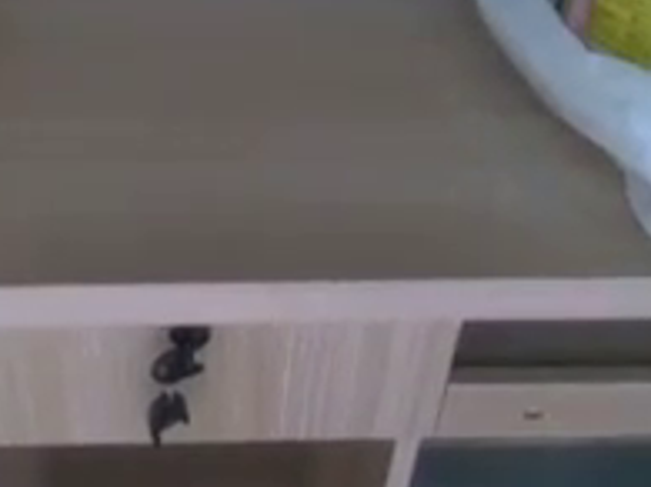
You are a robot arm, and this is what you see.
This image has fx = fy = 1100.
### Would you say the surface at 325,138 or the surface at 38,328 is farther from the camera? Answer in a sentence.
From the camera's viewpoint, the farther of the surface at 325,138 and the surface at 38,328 is the surface at 325,138.

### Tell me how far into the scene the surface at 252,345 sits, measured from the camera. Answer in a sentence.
In camera coordinates, the surface at 252,345 has a depth of 0.577 metres.

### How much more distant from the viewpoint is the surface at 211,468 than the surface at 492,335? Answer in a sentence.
From the viewpoint, the surface at 211,468 is farther than the surface at 492,335 by approximately 0.445 metres.

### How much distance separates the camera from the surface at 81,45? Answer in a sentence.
The camera is separated from the surface at 81,45 by 0.658 metres.

